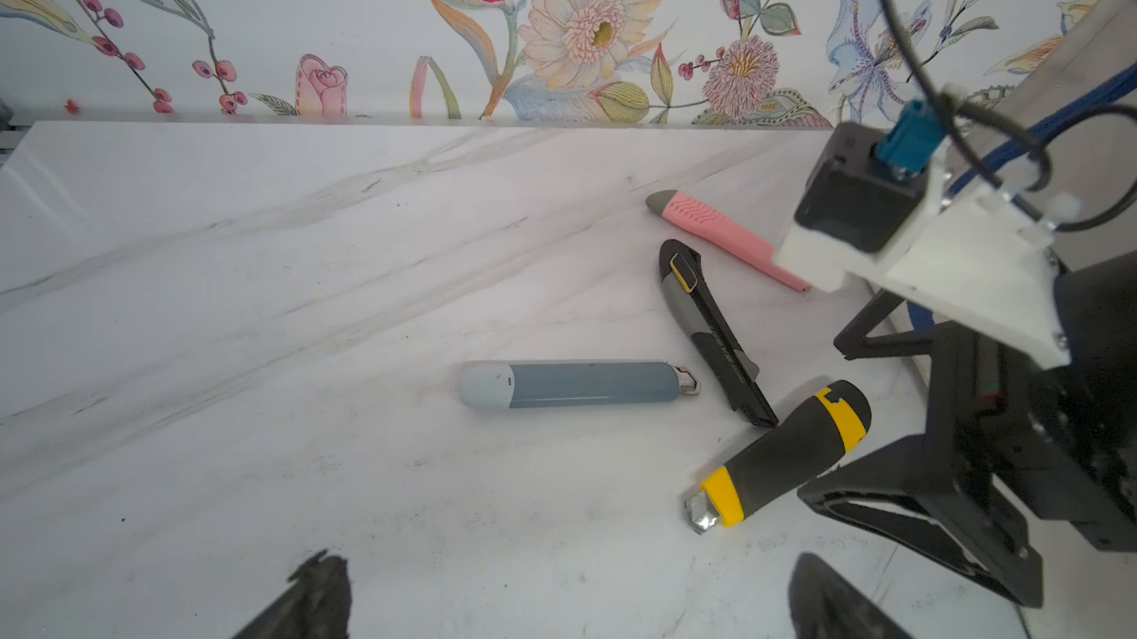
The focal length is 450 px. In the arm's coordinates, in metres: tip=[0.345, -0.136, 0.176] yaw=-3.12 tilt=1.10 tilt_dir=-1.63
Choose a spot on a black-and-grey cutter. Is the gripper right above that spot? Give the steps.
Black-and-grey cutter: pixel (691, 301)
Where the gripper would land: (526, 635)
Gap right in the picture ~ 0.112 m
Gap up in the picture ~ 0.198 m
Picture right, in the arm's axes = (cos(yaw), sin(yaw)) = (cos(-3.12), sin(-3.12)) = (-1.000, -0.022)
Picture up, in the arm's axes = (-sin(yaw), cos(yaw)) = (0.022, -1.000)
Move = gap right * picture right + gap up * picture up = 0.112 * (-1.000, -0.022) + 0.198 * (0.022, -1.000) = (-0.108, -0.200) m
New position = tip + move = (0.345, -0.136) + (-0.108, -0.200) = (0.237, -0.336) m
Distance to move = sqrt((-0.108)**2 + (-0.200)**2) = 0.227 m
Lined up (within 0.02 m)? 0.227 >= 0.02, so no
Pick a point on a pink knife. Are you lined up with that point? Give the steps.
Pink knife: pixel (673, 205)
Where the gripper would land: (526, 635)
Gap right in the picture ~ 0.113 m
Gap up in the picture ~ 0.303 m
Picture right, in the arm's axes = (cos(yaw), sin(yaw)) = (cos(-3.12), sin(-3.12)) = (-1.000, -0.022)
Picture up, in the arm's axes = (-sin(yaw), cos(yaw)) = (0.022, -1.000)
Move = gap right * picture right + gap up * picture up = 0.113 * (-1.000, -0.022) + 0.303 * (0.022, -1.000) = (-0.106, -0.305) m
New position = tip + move = (0.345, -0.136) + (-0.106, -0.305) = (0.239, -0.441) m
Distance to move = sqrt((-0.106)**2 + (-0.305)**2) = 0.323 m
Lined up (within 0.02 m)? 0.323 >= 0.02, so no
